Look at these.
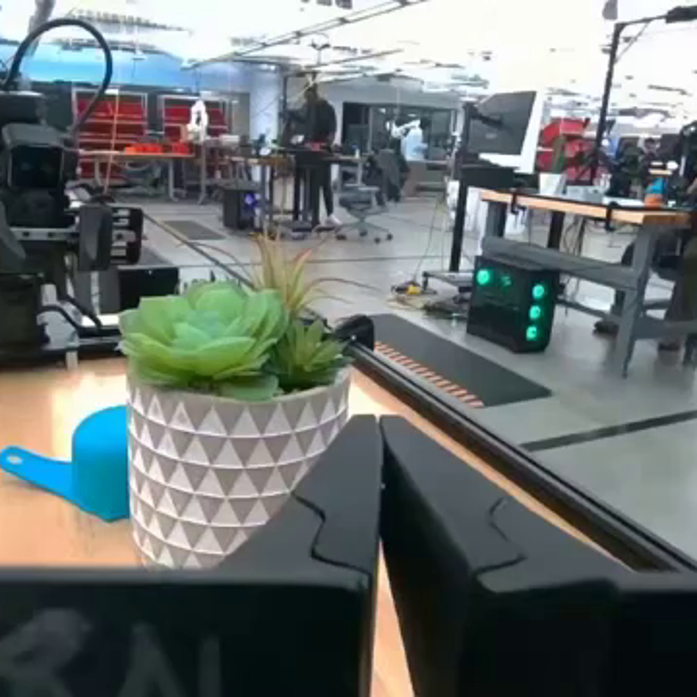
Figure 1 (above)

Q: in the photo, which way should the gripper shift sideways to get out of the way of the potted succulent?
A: right
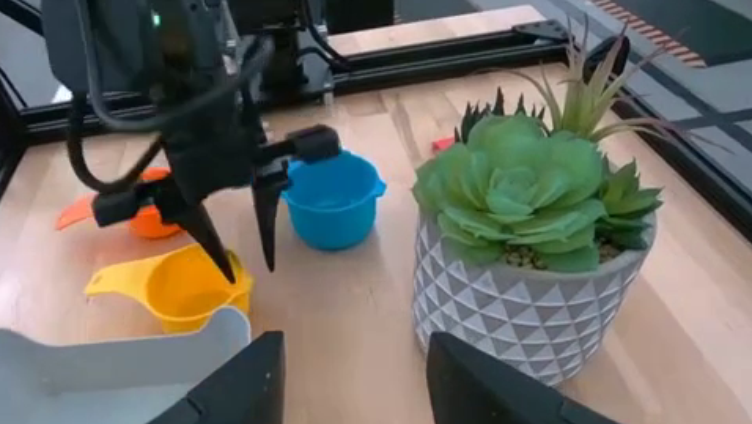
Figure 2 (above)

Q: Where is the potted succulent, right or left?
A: right
